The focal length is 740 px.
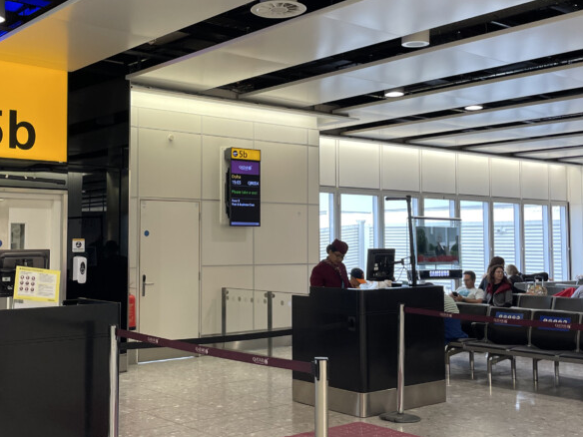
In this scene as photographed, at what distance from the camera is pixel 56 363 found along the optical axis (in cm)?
482

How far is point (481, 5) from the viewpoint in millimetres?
6555

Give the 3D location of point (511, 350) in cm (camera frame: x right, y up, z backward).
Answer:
(238, -143, -830)

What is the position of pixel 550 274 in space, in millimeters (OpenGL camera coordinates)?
(6678, -1447, -19796)

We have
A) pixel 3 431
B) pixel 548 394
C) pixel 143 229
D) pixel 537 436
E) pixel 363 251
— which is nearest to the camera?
pixel 3 431

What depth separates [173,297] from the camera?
10335 millimetres

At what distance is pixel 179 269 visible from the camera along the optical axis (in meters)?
10.4

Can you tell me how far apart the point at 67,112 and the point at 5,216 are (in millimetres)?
1438

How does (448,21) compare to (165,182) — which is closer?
(448,21)

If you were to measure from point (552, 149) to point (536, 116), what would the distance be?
16.0 feet

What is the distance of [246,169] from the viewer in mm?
11196

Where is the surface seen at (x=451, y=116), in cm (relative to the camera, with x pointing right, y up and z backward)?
(270, 174, -1273)

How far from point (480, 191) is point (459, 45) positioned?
33.7 ft

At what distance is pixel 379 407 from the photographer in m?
6.93

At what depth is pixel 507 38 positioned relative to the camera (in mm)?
7702

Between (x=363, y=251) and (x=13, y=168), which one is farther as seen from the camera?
(x=363, y=251)

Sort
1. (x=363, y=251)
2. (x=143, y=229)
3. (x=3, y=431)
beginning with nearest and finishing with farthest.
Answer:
(x=3, y=431) < (x=143, y=229) < (x=363, y=251)

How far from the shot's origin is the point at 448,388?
8.34 m

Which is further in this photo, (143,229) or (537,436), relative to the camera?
(143,229)

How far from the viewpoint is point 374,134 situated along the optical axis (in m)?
14.5

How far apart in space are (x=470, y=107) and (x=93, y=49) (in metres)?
6.59

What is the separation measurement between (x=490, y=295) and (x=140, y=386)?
16.3ft

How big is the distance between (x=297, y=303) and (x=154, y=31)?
9.98ft
